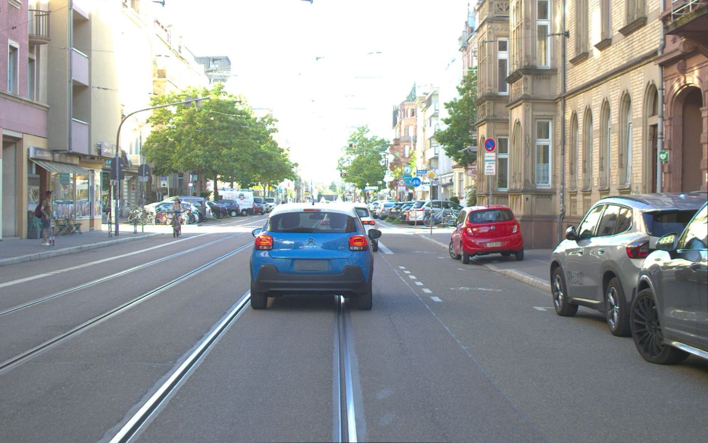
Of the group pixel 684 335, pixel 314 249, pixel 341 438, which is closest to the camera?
pixel 341 438

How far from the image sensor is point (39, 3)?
45.3 m

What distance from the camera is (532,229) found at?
38471 millimetres

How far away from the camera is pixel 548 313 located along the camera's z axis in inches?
704

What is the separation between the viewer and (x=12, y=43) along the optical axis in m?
41.7

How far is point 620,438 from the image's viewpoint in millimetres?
8264

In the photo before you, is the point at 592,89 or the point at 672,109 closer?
the point at 672,109

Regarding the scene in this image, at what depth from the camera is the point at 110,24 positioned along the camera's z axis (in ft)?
180

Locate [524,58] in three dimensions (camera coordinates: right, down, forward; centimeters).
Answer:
(564, -512, 4126)

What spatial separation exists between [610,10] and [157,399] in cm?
2536

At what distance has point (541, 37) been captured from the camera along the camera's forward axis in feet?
126

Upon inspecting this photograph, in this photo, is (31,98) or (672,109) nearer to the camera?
(672,109)

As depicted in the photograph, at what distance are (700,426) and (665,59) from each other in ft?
61.0

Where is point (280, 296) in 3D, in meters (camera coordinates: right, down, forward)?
(-0.98, 1.08, 17.26)

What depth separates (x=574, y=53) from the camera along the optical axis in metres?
37.6

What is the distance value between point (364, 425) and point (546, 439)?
4.06 feet

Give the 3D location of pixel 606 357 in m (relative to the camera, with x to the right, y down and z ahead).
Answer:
(2.56, 1.40, 12.70)

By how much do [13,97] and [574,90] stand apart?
18357 millimetres

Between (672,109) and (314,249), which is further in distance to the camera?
(672,109)

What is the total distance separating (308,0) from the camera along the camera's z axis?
26.1 m

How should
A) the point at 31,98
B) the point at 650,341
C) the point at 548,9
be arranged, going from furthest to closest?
1. the point at 31,98
2. the point at 548,9
3. the point at 650,341

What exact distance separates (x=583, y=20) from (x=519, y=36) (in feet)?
36.7

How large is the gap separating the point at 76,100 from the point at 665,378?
40.2m
